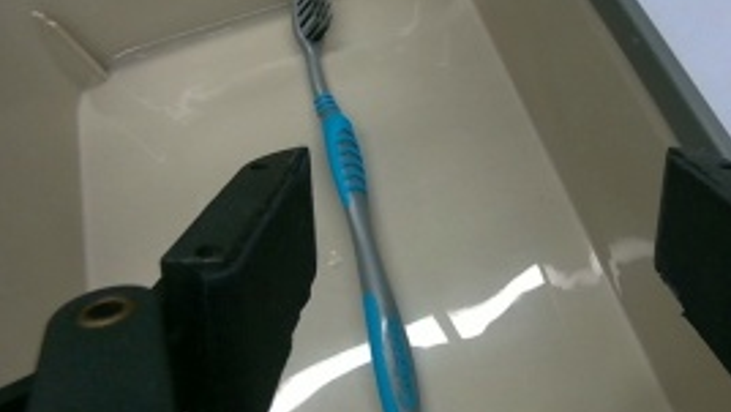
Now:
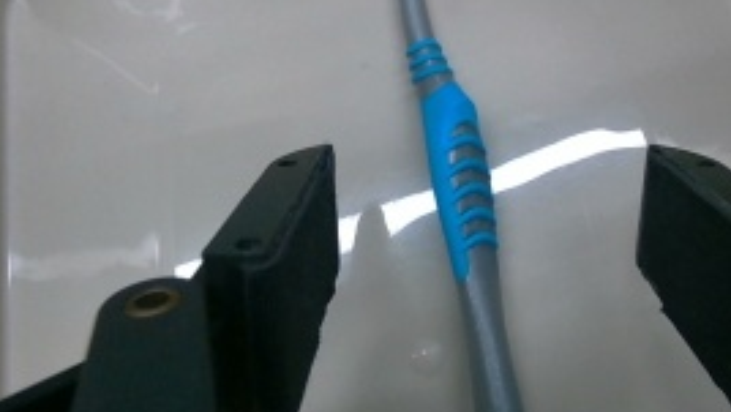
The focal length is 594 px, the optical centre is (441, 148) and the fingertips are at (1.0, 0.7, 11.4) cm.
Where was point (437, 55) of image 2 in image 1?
[330, 100]
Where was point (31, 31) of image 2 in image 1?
[92, 119]
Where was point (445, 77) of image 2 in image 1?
[334, 110]
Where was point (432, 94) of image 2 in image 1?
[327, 119]
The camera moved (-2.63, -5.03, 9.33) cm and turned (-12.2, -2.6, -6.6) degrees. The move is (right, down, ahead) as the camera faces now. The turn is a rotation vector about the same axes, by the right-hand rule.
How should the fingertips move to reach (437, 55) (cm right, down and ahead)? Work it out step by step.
In image 1: (330, 100)
Lens distortion: small
With the camera's turn undone = (330, 100) rotated by (12.2, 2.6, 6.6) degrees = (367, -42)
Shift in y = -42 − 55 = -97 px
Pixels from centre = -42 − 148 = -190 px
Depth = (focal length × move down − pixels from centre × move ahead) ÷ shift = (594 × (-5.03) − (-190) × 9.33) ÷ (-97) = (-2987.82 − (-1772.7)) ÷ (-97) = -1215.12 ÷ (-97) = 12.5 cm
Right of the camera = (x − centre x) × depth ÷ focal length = (437 − 441) × 12.5 ÷ 594 = -0.1 cm
Down from the camera = (y − centre y) × depth ÷ focal length = (55 − 148) × 12.5 ÷ 594 = -2.0 cm
Offset = (right, down, depth) − fingertips = (-0.1, -2.0, 12.5) − (1.0, 0.7, 11.4) = (-1.1, -2.7, 1.1) cm
Is that point where the fingertips would close? no
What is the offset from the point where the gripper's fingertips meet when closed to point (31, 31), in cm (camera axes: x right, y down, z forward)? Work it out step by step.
In image 1: (92, 119)
Lens distortion: small
With the camera's turn undone = (92, 119) rotated by (12.2, 2.6, 6.6) degrees = (127, -48)
Shift in x = 127 − 31 = 96 px
Pixels from centre = 127 − 441 = -314 px
Depth = (focal length × move right − pixels from centre × move ahead) ÷ shift = (594 × (-2.63) − (-314) × 9.33) ÷ 96 = (-1562.22 − (-2929.62)) ÷ 96 = 1367.4 ÷ 96 = 14.2 cm
Right of the camera = (x − centre x) × depth ÷ focal length = (31 − 441) × 14.2 ÷ 594 = -9.8 cm
Down from the camera = (y − centre y) × depth ÷ focal length = (31 − 148) × 14.2 ÷ 594 = -2.8 cm
Offset = (right, down, depth) − fingertips = (-9.8, -2.8, 14.2) − (1.0, 0.7, 11.4) = (-10.8, -3.5, 2.8) cm
Is that point where the fingertips would close? no
